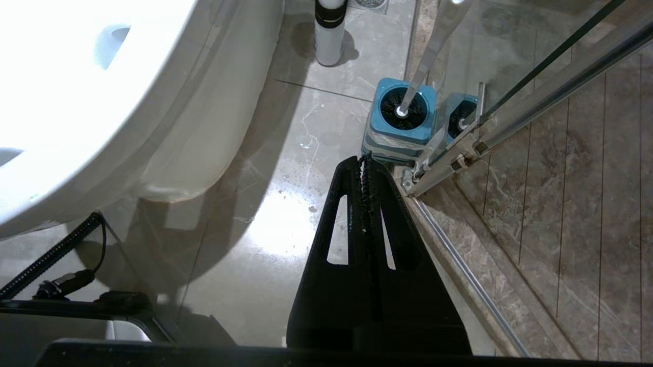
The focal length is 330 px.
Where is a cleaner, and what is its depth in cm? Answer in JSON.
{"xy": [329, 29], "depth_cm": 60.5}
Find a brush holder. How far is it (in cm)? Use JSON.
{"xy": [403, 119], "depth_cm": 52.8}
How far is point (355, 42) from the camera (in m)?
0.734
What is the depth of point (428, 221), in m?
0.595
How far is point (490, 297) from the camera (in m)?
0.557
